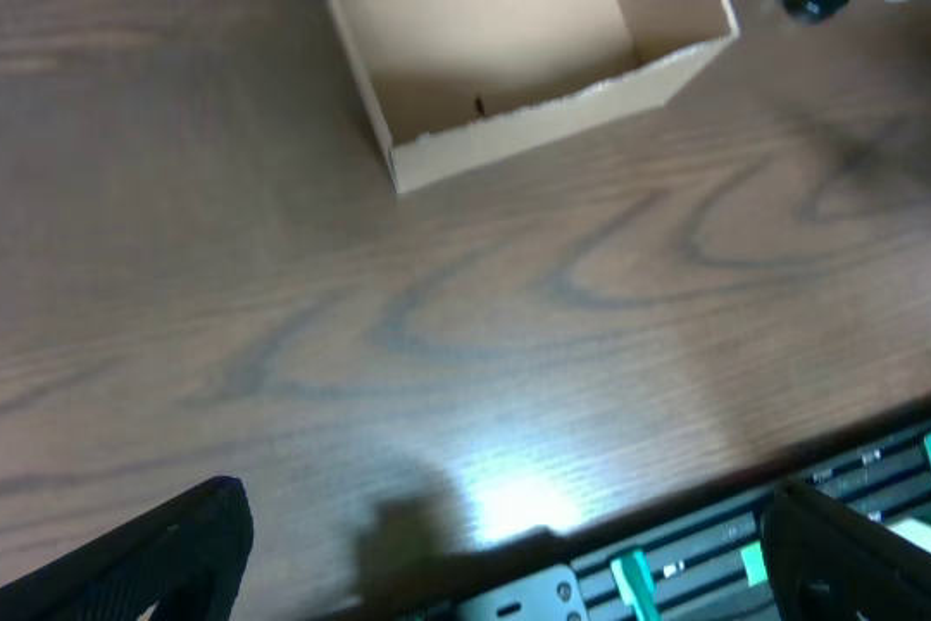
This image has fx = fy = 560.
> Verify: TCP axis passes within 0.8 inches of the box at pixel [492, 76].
no
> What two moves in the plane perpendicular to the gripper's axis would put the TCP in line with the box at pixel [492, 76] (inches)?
The gripper should go 0.3 inches to the left and 1.9 inches up.
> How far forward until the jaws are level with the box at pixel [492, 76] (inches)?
I'd say 12.9 inches.
